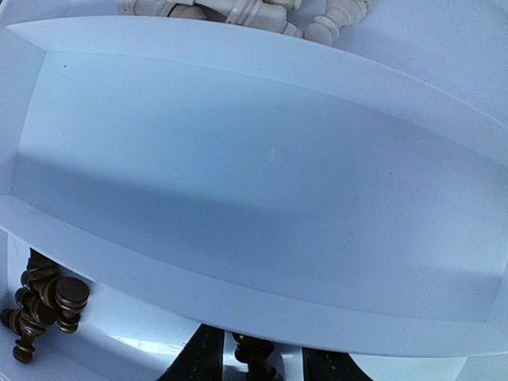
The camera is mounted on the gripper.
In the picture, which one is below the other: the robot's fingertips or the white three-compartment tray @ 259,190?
the robot's fingertips

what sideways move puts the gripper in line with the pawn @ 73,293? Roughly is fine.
left by 8 centimetres

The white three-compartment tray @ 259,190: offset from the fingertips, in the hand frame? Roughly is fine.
left by 0 centimetres / up by 5 centimetres / forward by 3 centimetres

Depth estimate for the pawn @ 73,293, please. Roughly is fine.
roughly 9 centimetres

